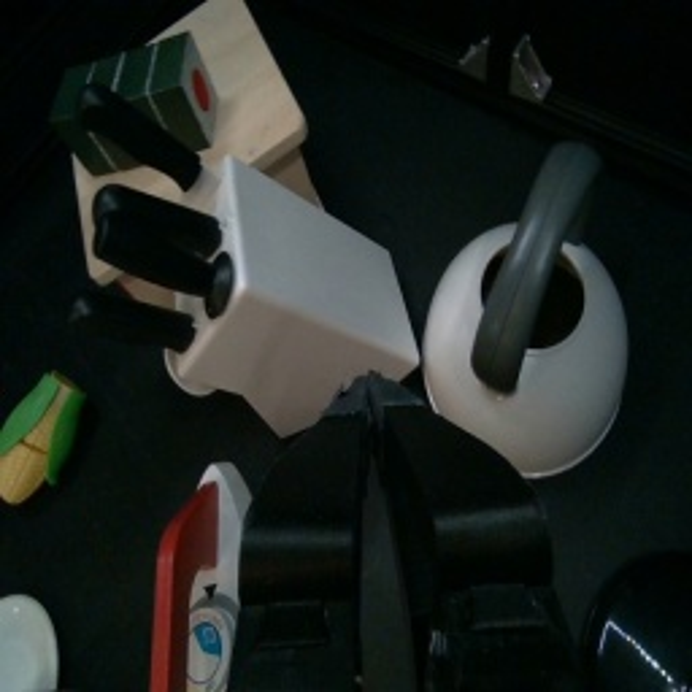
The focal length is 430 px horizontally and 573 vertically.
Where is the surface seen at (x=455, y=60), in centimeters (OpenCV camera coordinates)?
(9.7, -18.9, 37.1)

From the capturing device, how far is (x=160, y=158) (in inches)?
7.94

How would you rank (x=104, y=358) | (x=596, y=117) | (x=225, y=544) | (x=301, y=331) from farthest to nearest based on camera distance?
(x=104, y=358) > (x=596, y=117) > (x=225, y=544) > (x=301, y=331)

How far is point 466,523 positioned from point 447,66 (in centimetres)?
37.5

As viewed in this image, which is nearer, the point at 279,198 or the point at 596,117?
the point at 279,198

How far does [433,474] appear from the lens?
8.3 centimetres

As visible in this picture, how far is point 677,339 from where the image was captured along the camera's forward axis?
266mm

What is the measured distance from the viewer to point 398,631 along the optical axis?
0.244m

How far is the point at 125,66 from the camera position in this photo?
0.256 metres

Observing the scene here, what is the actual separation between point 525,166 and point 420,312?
0.415 feet

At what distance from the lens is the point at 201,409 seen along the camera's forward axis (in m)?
0.336

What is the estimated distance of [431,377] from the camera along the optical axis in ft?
0.877

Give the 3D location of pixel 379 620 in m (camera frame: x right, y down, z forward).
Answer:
(0.020, 0.120, 0.248)

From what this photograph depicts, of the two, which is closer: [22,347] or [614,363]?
[614,363]

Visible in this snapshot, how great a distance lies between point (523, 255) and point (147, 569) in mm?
289

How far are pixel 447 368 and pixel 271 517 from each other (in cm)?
19.1

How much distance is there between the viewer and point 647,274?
285 mm
